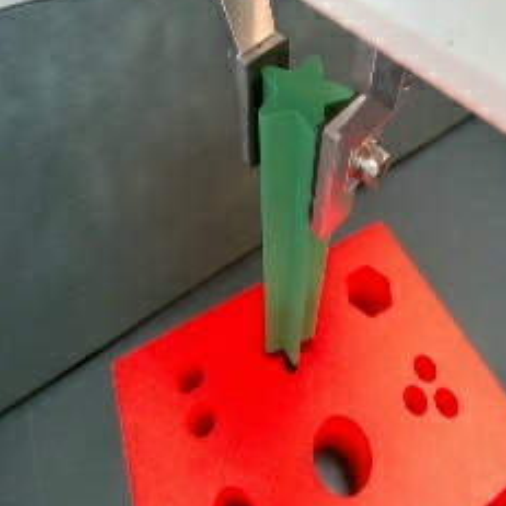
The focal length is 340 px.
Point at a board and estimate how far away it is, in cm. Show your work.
Location: (415, 439)
Endpoints: (115, 375), (491, 375)
Apparent size = 491 - 115 = 376 px
Physical size: about 25.4 cm
Depth = focal length * physical size / apparent size = 340 * 25.4 / 376 = 23.0 cm
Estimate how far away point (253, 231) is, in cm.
34.1
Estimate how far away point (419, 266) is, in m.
0.339
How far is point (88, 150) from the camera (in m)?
0.278
